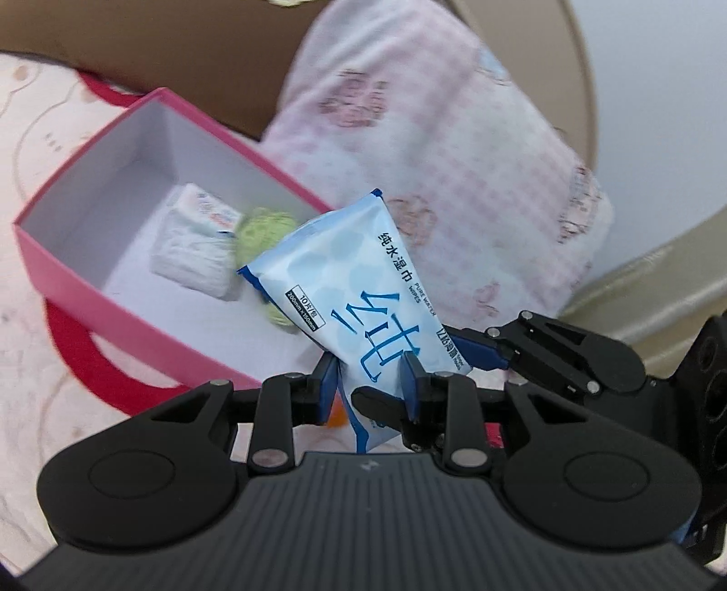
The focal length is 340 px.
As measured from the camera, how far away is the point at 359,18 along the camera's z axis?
0.299 m

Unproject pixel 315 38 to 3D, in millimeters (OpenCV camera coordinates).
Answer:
(-59, -276, 313)

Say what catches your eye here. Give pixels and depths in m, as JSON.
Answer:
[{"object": "white packet", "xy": [196, 245], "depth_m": 0.313}, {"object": "pink checked pillow", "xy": [454, 181], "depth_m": 0.432}, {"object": "light blue wipes pack", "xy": [363, 309], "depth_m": 0.154}, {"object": "open pink box", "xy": [113, 318], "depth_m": 0.185}, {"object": "green yarn ball", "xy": [263, 232], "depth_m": 0.327}]

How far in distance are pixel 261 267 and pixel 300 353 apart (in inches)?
10.05

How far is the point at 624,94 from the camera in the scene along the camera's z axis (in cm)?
41.9

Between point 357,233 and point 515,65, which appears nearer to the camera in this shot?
point 357,233

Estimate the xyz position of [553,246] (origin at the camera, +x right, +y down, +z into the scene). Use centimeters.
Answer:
(32.4, -6.0, 52.7)

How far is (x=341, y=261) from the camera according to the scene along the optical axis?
0.506 feet

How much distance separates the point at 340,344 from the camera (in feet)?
0.485

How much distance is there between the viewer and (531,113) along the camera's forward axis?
0.414 meters

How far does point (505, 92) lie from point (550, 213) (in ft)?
0.706

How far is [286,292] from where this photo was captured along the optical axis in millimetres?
142

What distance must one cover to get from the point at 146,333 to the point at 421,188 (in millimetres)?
360

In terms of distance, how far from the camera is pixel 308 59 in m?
0.329

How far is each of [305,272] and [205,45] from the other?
35.8cm

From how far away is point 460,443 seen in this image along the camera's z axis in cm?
6.3

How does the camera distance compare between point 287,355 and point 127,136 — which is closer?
point 127,136

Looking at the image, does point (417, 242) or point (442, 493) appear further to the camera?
point (417, 242)
